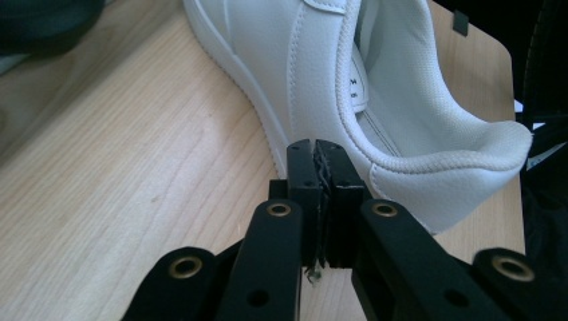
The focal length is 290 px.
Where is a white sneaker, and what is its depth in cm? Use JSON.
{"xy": [367, 100], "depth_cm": 19.2}
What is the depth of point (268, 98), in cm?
17.9
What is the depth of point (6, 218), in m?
0.135
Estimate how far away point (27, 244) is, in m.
0.133
